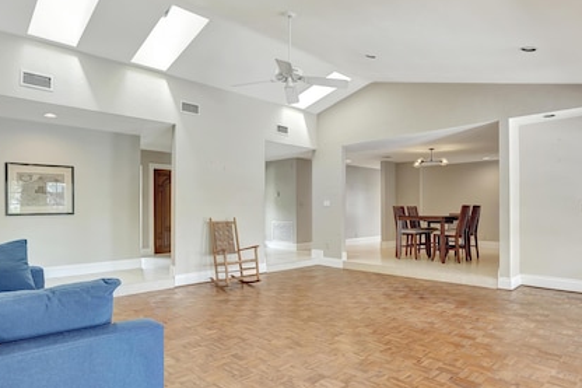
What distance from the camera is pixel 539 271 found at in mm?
5374

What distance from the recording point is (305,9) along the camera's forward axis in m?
3.58

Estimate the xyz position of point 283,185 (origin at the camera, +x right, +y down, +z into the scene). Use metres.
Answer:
(-0.18, -0.19, 9.34)

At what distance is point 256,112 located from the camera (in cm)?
661

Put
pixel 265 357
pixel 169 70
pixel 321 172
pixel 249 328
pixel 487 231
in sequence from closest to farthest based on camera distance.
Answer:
pixel 265 357 → pixel 249 328 → pixel 169 70 → pixel 321 172 → pixel 487 231

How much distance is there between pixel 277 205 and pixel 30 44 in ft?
20.1

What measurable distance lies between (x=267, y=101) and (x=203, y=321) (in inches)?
160

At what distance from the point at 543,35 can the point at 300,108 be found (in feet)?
14.5

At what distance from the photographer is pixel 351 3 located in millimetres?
3273

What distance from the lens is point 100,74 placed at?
480 centimetres

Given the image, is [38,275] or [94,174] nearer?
[38,275]

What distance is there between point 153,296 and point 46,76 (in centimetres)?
288

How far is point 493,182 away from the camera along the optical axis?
943cm

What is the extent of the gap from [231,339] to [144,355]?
6.46 ft

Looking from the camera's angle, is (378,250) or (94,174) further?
(378,250)

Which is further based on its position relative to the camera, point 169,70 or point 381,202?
point 381,202

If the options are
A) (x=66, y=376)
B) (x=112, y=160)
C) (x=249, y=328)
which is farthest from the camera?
(x=112, y=160)

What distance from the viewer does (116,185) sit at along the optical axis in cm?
637

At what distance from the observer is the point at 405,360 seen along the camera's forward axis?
2882mm

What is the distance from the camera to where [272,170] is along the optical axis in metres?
9.68

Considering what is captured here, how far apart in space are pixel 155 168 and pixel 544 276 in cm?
671

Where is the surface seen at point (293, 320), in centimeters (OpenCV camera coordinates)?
(2, 129, 395)

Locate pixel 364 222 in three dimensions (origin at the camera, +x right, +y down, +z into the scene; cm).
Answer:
(201, 77, 1060)
